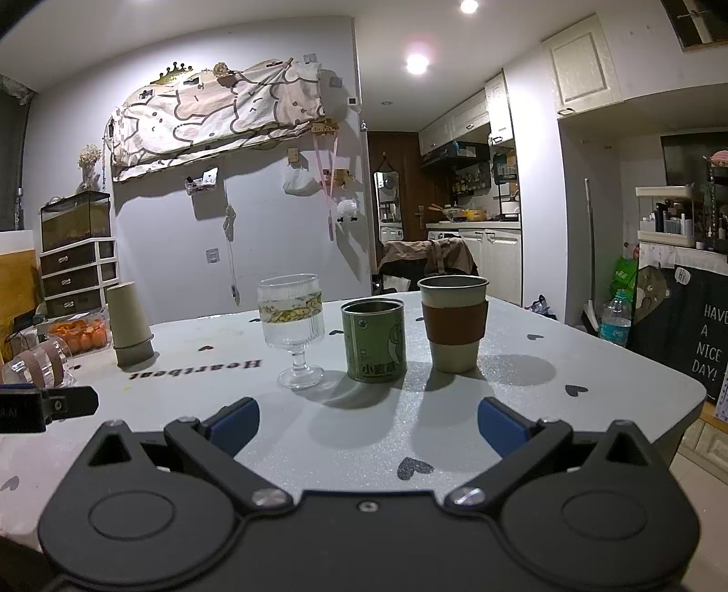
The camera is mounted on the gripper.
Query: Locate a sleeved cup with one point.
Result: column 454, row 324
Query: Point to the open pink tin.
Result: The camera can't see the open pink tin from here.
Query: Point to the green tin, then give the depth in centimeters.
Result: column 374, row 339, 36cm
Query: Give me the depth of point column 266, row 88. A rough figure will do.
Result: 111cm.
